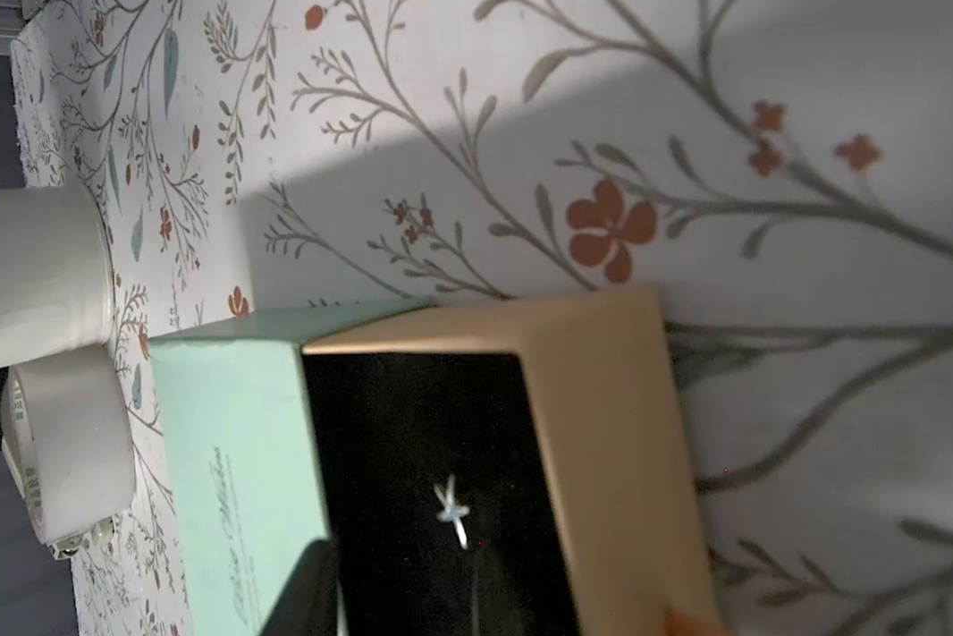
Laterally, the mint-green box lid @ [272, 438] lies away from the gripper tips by 2.8 cm to the left.
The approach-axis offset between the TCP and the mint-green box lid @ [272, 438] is 2.5 cm.
